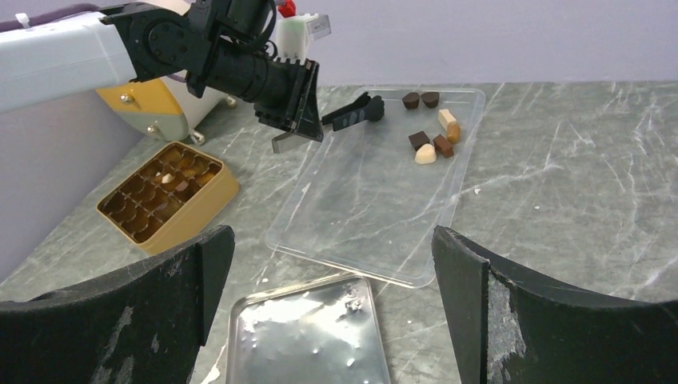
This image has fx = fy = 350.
the surface at (459, 270)-to-surface at (319, 257) depth gap (millimetres): 361
the surface at (536, 350)-to-surface at (107, 202) depth gap (millimetres): 535
the surface at (564, 258)-to-surface at (418, 138) depth gap (millimetres): 161
camera-to-surface at (106, 329) distance (millimetres): 71
